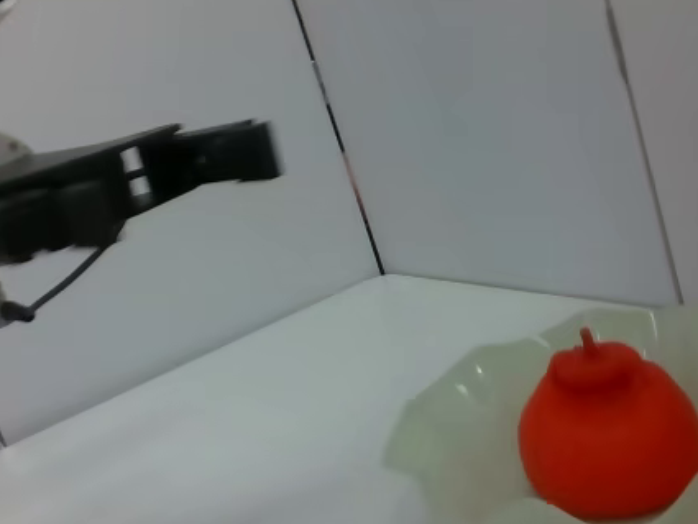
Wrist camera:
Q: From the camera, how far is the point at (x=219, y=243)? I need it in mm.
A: 948 mm
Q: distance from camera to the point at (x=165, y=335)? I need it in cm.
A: 93.5 cm
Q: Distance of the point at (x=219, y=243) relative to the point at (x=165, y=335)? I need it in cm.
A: 10.1 cm
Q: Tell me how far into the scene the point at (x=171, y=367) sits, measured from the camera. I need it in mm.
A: 941 mm
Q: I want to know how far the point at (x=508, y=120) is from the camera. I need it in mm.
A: 761 mm
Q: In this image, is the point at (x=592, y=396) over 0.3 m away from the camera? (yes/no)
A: yes
